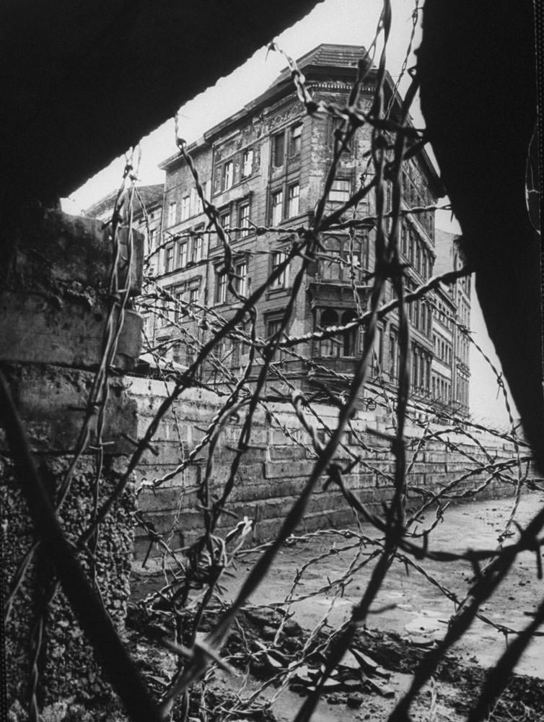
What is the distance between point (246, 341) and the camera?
43.9 inches

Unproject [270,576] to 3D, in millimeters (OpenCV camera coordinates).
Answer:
(-12, 1445, 3229)

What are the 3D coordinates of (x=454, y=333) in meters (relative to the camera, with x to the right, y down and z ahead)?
(13.09, -2.00, 34.56)

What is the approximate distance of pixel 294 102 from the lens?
71.9 feet

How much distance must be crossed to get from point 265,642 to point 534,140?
2.07m

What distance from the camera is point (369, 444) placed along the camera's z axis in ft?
20.2

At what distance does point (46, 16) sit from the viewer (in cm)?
72

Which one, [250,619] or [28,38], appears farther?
[250,619]

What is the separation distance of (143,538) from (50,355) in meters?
2.52

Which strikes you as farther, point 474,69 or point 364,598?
point 474,69

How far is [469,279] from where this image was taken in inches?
27.4

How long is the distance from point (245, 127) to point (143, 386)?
23925mm

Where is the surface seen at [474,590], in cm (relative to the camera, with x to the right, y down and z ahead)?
(21, 24, 50)

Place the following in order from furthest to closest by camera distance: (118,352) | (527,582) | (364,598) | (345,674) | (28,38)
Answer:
(527,582) → (345,674) → (118,352) → (28,38) → (364,598)

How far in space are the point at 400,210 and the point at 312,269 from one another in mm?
22078

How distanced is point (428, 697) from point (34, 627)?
1490 mm

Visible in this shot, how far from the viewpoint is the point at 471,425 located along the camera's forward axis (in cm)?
124

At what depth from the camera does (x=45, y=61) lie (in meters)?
0.78

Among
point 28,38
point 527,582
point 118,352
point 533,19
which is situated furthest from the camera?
point 527,582

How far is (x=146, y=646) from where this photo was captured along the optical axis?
6.18ft

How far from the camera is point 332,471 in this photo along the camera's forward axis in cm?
57

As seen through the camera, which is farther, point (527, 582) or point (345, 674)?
point (527, 582)

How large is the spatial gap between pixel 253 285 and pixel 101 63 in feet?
71.7
